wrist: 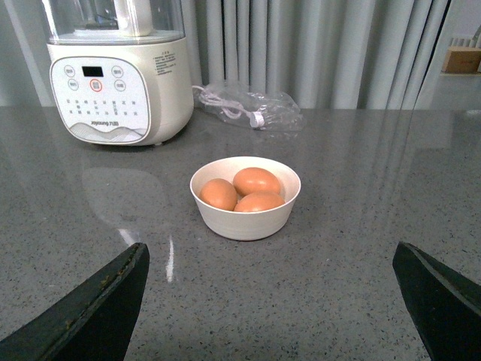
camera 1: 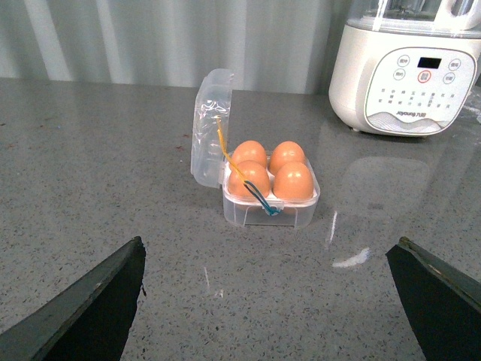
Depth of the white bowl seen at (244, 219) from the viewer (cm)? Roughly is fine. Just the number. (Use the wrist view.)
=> 28
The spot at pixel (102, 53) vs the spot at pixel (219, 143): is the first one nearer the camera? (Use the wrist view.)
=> yes
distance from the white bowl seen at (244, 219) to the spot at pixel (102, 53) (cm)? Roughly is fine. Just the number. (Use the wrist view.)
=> 32
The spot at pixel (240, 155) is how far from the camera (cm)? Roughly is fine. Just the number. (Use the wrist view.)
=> 49
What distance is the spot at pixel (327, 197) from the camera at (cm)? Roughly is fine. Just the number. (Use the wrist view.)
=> 38
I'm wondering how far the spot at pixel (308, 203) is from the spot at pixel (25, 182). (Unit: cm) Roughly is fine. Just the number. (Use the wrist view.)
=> 39
